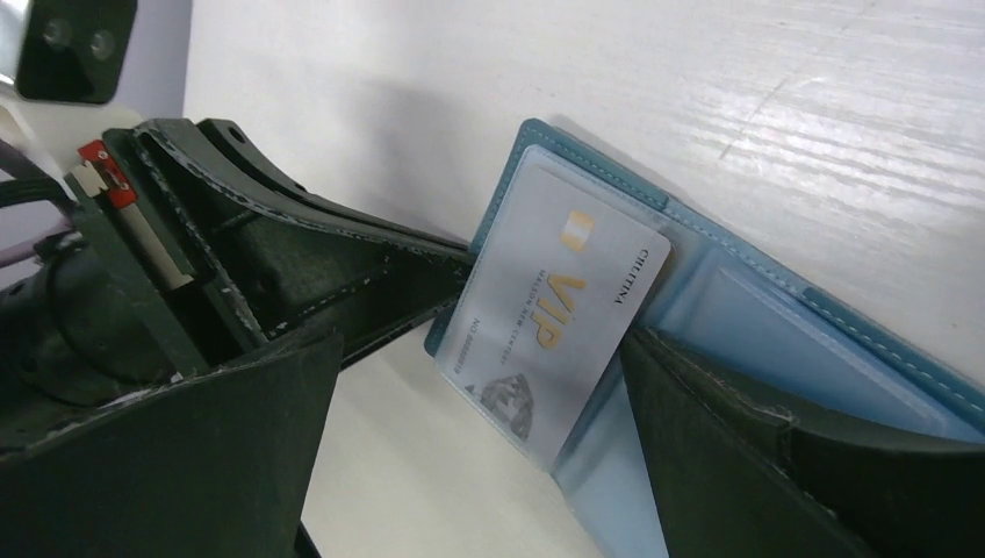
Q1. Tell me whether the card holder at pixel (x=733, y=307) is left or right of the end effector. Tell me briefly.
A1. With the gripper as reference, the card holder at pixel (x=733, y=307) sits to the right.

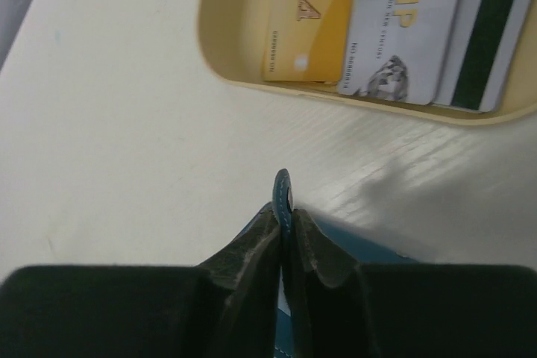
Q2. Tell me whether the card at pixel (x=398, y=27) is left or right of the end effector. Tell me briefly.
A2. With the gripper as reference, the card at pixel (x=398, y=27) sits to the right.

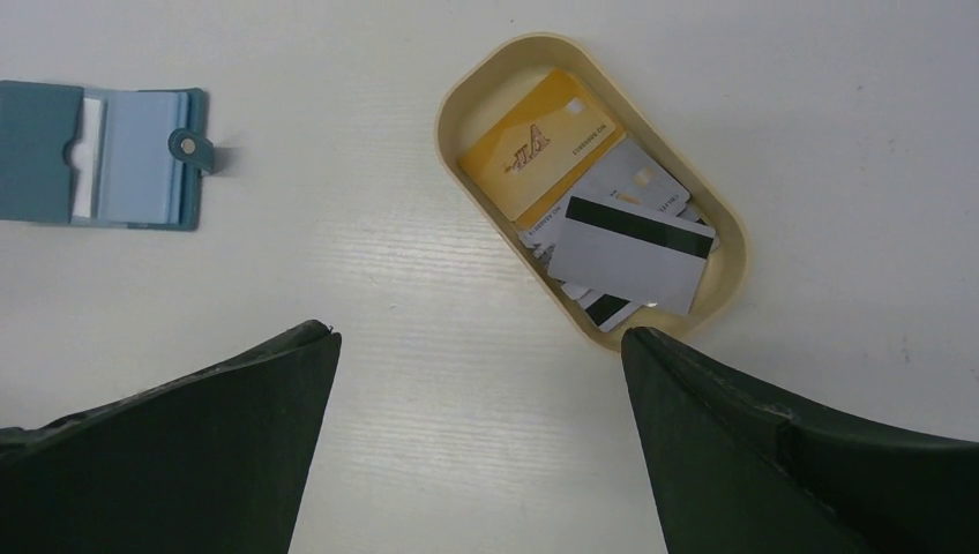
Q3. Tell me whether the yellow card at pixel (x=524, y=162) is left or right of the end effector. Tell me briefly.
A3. With the gripper as reference, the yellow card at pixel (x=524, y=162) sits to the right.

